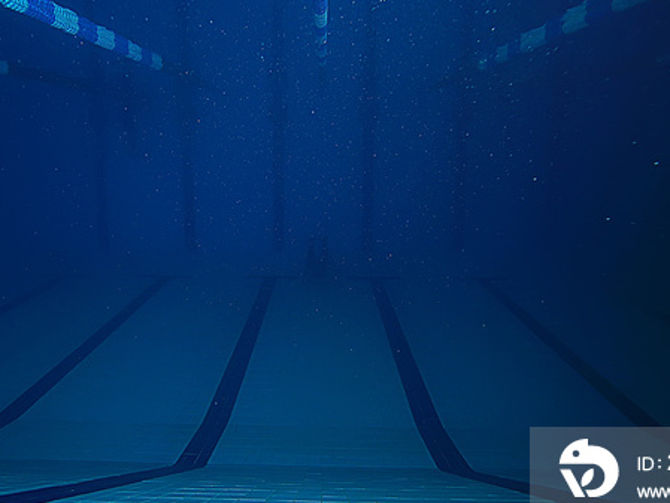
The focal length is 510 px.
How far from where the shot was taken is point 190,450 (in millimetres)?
5114

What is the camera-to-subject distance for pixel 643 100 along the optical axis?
10241mm

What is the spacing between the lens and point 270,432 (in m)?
5.56

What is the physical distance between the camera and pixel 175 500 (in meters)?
2.67

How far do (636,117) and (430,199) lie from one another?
4145 millimetres

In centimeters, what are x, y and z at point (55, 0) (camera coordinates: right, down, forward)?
(-566, -508, 983)

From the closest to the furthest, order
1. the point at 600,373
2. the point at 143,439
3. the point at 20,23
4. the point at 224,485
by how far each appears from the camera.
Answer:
the point at 224,485 < the point at 143,439 < the point at 600,373 < the point at 20,23

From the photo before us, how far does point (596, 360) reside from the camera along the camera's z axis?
7.41 m

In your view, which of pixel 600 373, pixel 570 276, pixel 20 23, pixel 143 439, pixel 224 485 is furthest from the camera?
pixel 570 276

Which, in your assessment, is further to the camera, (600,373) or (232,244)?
(232,244)

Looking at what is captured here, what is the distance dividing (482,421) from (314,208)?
246 inches

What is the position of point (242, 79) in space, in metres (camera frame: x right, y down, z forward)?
(-2.02, -3.70, 10.79)

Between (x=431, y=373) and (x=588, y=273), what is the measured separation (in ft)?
17.9

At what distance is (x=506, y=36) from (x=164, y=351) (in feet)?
29.8

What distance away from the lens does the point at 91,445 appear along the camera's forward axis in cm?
508

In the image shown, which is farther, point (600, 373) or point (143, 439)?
point (600, 373)

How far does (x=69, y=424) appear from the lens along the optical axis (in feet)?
17.9

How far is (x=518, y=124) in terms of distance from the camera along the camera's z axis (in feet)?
36.0

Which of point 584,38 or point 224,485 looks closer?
point 224,485

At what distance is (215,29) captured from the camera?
10.5 metres

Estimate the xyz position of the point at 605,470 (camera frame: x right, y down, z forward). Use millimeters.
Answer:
(2151, 1763, 4276)

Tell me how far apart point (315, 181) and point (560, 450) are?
7.01 meters

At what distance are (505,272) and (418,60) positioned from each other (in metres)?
4.80
